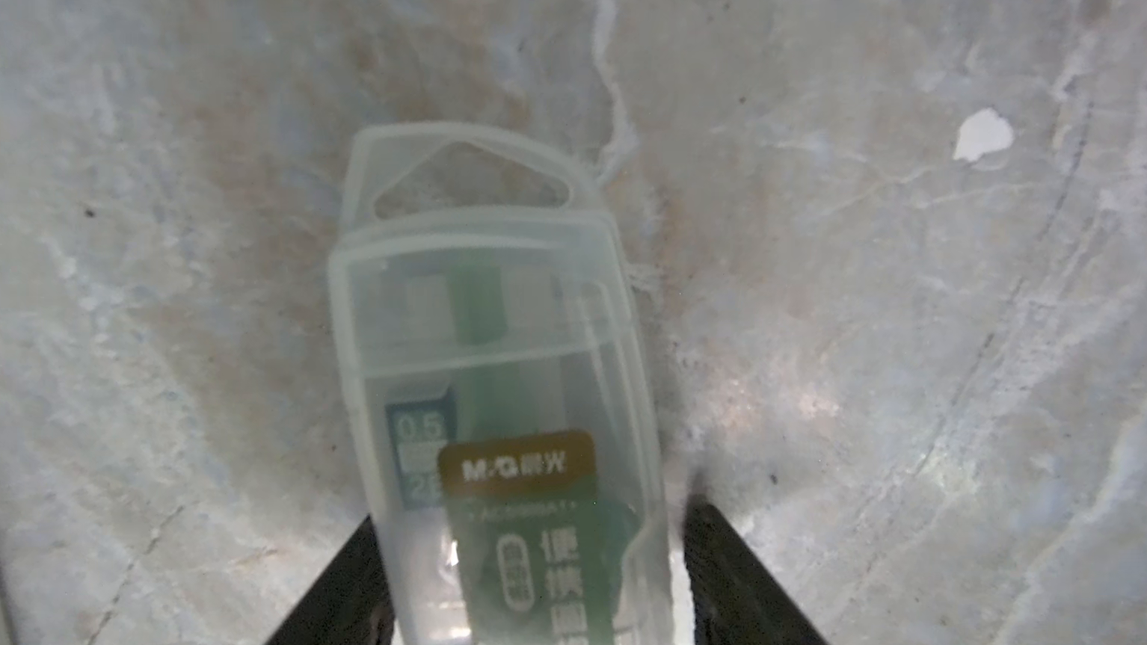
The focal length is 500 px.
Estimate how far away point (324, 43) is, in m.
0.074
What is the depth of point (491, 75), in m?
0.075
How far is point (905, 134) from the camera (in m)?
0.077
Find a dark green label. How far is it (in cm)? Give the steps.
Location: (522, 486)
Endpoints: (460, 578), (603, 561)
Size in the image = sqrt((603 - 460)**2 + (578 - 561)**2) = 144 px
True size ~ 2.0 cm
Depth = focal length * true size / size in the image = 500 * 2.0 / 144 = 6.9 cm
